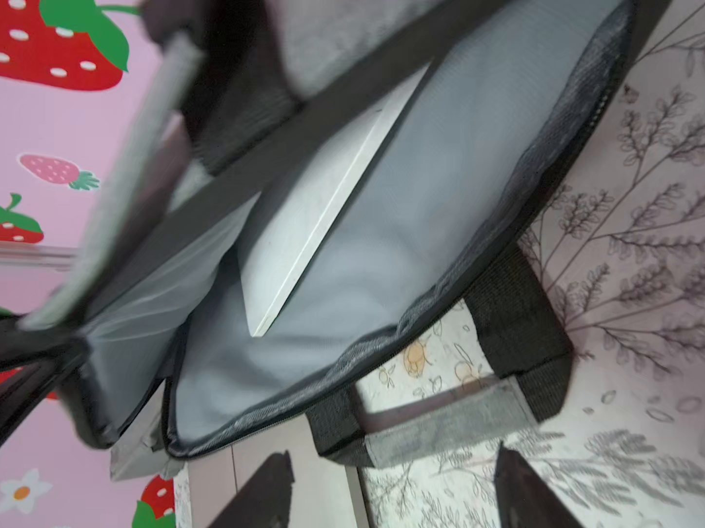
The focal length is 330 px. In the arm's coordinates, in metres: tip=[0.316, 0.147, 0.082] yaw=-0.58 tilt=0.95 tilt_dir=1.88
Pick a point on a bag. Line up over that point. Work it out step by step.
Bag: at (269, 76)
Where the gripper would land: (512, 422)
Gap right in the image ≈ 0.005 m (as if seen from straight overhead; perspective puts the point's pixel left of the landing spot)
Gap up in the image ≈ 0.091 m
Image right, in the arm's axes = (cos(yaw), sin(yaw)) = (cos(-0.58), sin(-0.58)) = (0.836, -0.548)
Image up, in the arm's axes = (-sin(yaw), cos(yaw)) = (0.548, 0.836)
Move = gap right × image right + gap up × image up = 0.005 × (0.836, -0.548) + 0.091 × (0.548, 0.836) = (0.054, 0.073) m
Goal = tip + move = (0.316, 0.147) + (0.054, 0.073) = (0.370, 0.220) m
Distance to move = √(0.054² + 0.073²) = 0.091 m
Lined up already (within 0.02 m)? 0.091 ≥ 0.02, so no
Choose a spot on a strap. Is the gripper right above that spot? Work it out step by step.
Strap: at (467, 415)
Where the gripper would land: (512, 422)
Gap right in the image ≈ -0.022 m
Gap up in the image ≈ -0.001 m
Image right, in the arm's axes = (cos(yaw), sin(yaw)) = (cos(-0.58), sin(-0.58)) = (0.836, -0.548)
Image up, in the arm's axes = (-sin(yaw), cos(yaw)) = (0.548, 0.836)
Move = gap right × image right + gap up × image up = -0.022 × (0.836, -0.548) + (-0.001) × (0.548, 0.836) = (-0.019, 0.011) m
Goal = tip + move = (0.316, 0.147) + (-0.019, 0.011) = (0.297, 0.158) m
Distance to move = √((-0.019)² + 0.011²) = 0.022 m
Lined up (within 0.02 m)? 0.022 ≥ 0.02, so no
